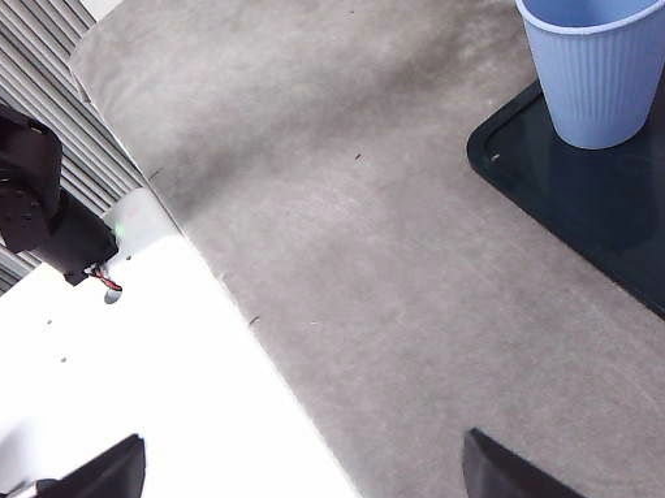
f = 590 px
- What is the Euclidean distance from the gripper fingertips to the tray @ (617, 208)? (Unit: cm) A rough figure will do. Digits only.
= 31
